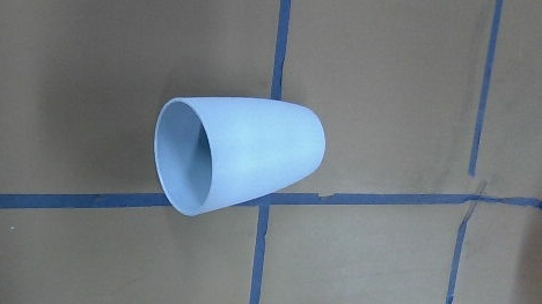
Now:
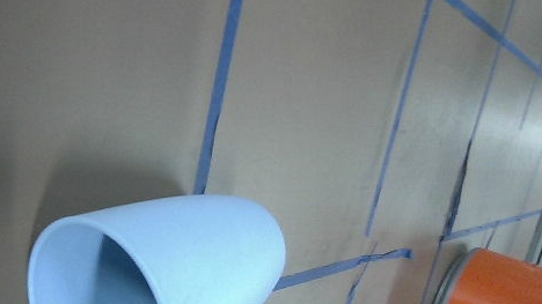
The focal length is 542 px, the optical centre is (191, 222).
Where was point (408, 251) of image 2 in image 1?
[539, 202]
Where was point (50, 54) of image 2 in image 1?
[162, 18]
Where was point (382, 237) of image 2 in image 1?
[494, 180]
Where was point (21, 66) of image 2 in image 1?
[146, 24]
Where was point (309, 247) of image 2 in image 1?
[397, 173]
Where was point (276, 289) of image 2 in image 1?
[361, 203]
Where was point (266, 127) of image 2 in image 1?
[332, 67]
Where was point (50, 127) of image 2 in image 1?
[164, 59]
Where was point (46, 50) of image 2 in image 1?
[160, 15]
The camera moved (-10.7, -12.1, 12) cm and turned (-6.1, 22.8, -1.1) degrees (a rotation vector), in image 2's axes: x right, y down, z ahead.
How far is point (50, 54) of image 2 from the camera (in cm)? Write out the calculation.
Match in image 1: (162, 18)
Lens distortion: small
With the camera's turn undone = (162, 18) rotated by (6.1, -22.8, 1.1) degrees = (-74, -82)
Shift in y = -82 - 54 = -136 px
Pixels from centre = -82 - 222 = -304 px
Depth = (focal length * move down - pixels from centre * move ahead) / shift = (542 * (-12.1) - (-304) * 12) / (-136) = (-6558.2 - (-3648)) / (-136) = -2910.2 / (-136) = 21.4 cm
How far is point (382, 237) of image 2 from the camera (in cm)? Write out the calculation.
Match in image 1: (494, 180)
Lens distortion: small
With the camera's turn undone = (494, 180) rotated by (6.1, -22.8, 1.1) degrees = (255, 133)
Shift in x = 255 - 382 = -127 px
Pixels from centre = 255 - 191 = 64 px
Depth = (focal length * move right - pixels from centre * move ahead) / shift = (542 * (-10.7) - 64 * 12) / (-127) = (-5799.4 - 768) / (-127) = -6567.4 / (-127) = 51.7 cm
